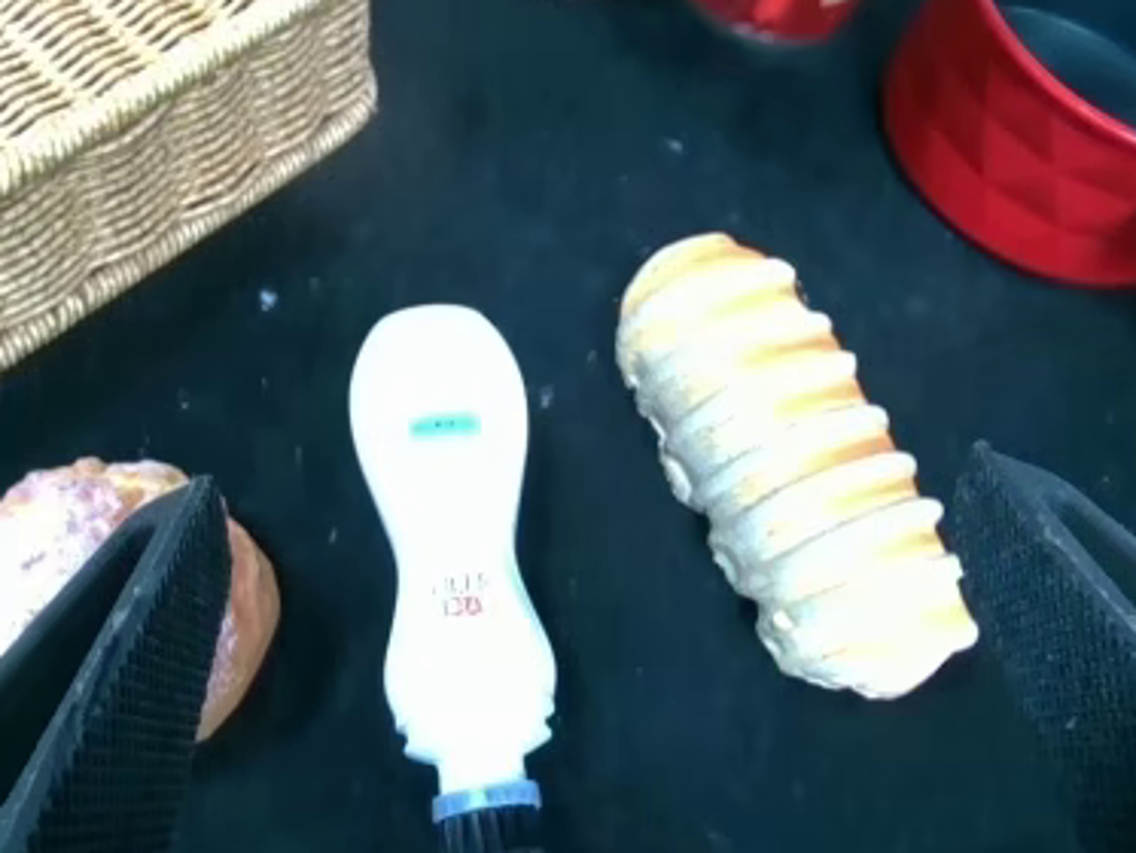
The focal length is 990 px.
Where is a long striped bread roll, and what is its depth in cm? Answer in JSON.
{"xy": [784, 458], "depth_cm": 26.8}
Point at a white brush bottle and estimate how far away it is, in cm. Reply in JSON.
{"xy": [440, 409], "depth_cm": 26.1}
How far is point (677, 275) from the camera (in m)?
0.29
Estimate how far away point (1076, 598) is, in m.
0.09
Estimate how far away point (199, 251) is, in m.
0.31
